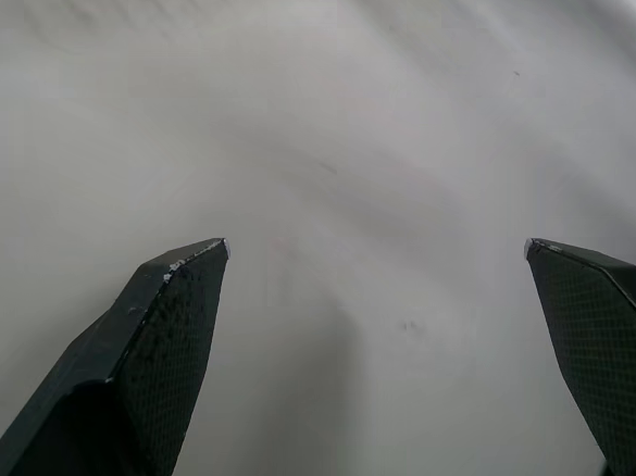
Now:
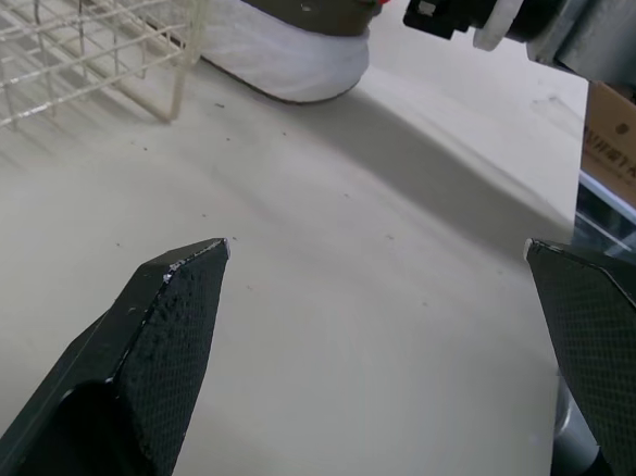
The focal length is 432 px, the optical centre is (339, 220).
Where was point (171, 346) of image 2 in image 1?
on the gripper
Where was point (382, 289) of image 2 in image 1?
[529, 116]
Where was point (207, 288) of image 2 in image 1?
on the gripper
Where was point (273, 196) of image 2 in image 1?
[444, 14]
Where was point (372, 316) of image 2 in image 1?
[520, 132]
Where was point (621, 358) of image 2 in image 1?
on the gripper
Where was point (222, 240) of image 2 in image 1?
on the gripper
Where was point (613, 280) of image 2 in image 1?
on the gripper
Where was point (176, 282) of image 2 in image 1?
on the gripper
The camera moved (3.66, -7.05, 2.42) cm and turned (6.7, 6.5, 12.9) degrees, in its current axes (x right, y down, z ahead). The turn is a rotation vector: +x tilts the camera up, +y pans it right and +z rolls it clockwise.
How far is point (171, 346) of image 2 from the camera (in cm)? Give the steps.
Same point in image 1: it moves with the camera, so can't triangulate
Depth ~ 7.0 cm
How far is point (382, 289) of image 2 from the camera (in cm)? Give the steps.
Same point in image 1: (529, 116)
Lens distortion: small
Corrected for the turn = (529, 116) rotated by (-6.7, -6.5, -12.9) degrees = (449, 139)
Parallax in y = 139 - 289 = -150 px
Pixels from centre = 139 - 220 = -81 px
Depth = (focal length * move down - pixels from centre * move ahead) / parallax = (432 * (-7.05) - (-81) * 2.42) / (-150) = (-3045.6 - (-196.02)) / (-150) = -2849.58 / (-150) = 19.0 cm
